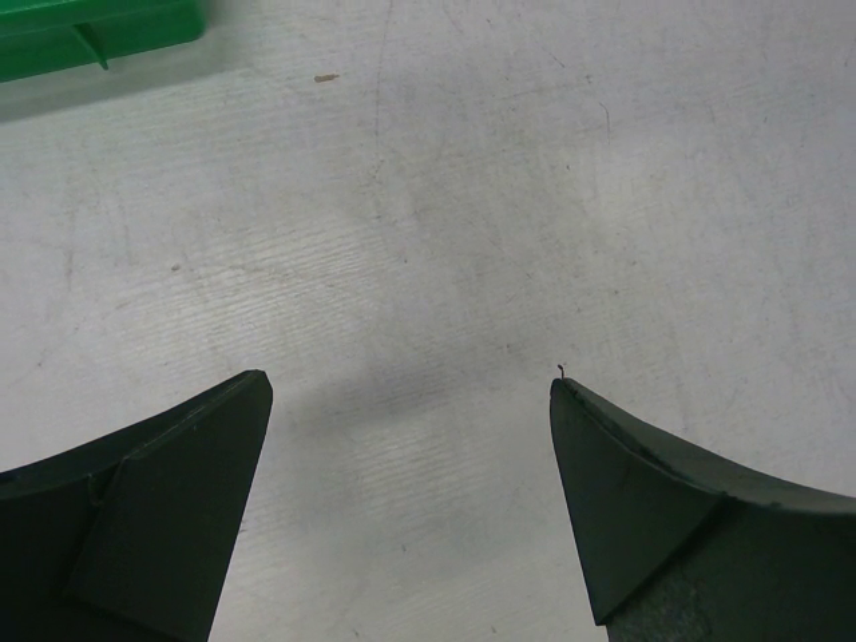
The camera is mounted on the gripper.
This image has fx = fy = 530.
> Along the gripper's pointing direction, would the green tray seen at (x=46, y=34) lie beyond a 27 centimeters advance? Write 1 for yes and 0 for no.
0
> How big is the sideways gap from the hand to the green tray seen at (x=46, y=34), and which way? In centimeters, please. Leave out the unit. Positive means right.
-15.5
